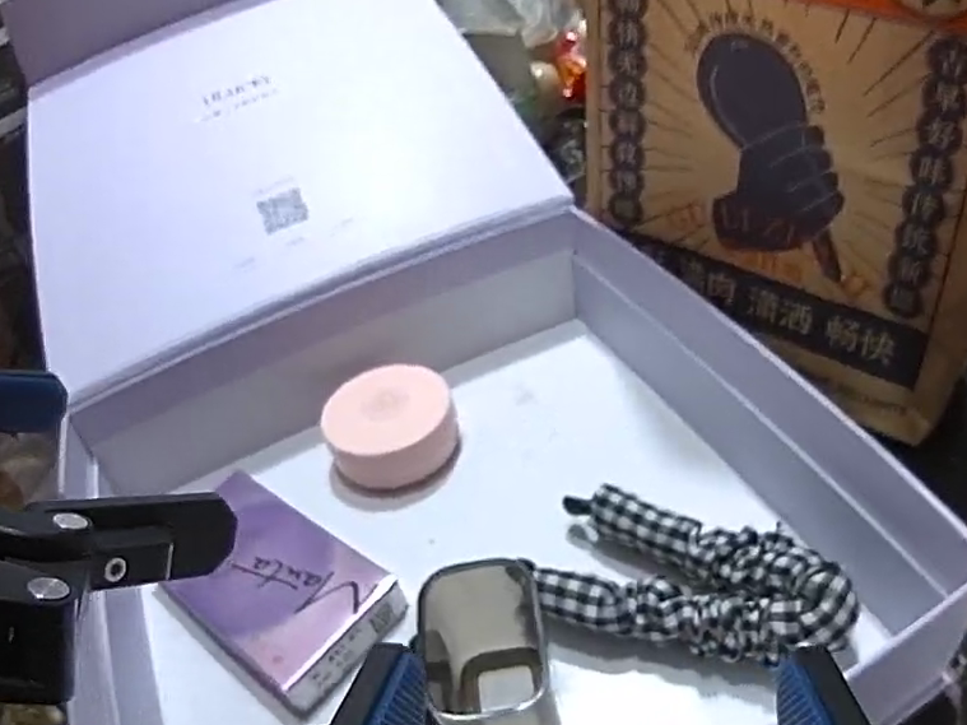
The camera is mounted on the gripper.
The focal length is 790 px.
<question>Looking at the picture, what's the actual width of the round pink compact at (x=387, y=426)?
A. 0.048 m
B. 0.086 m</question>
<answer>A</answer>
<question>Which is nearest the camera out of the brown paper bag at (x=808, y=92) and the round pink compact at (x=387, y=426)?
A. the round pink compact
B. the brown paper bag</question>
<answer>B</answer>
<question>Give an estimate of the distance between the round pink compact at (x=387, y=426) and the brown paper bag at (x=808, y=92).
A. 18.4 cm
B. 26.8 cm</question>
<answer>A</answer>
